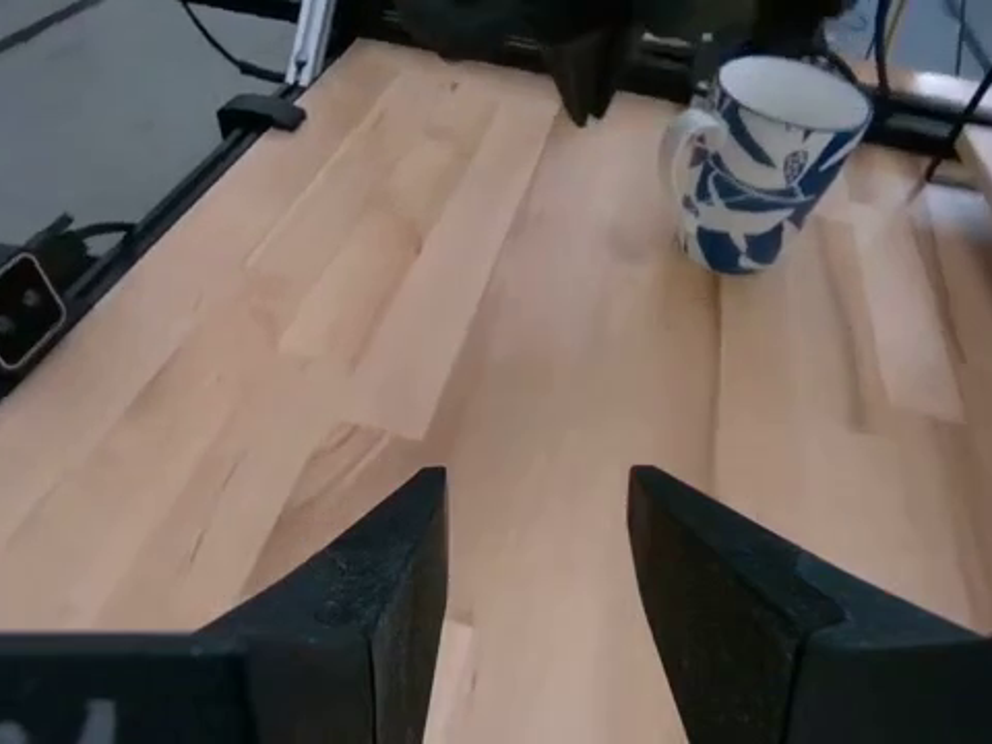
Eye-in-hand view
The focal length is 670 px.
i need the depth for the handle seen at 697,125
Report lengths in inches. Estimated at 14.8 in.
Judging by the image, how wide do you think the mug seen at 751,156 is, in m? Around 0.090 m across.
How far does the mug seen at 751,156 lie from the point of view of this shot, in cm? Roughly 36.1 cm.
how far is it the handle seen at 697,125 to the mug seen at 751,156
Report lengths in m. Approximately 0.036 m.
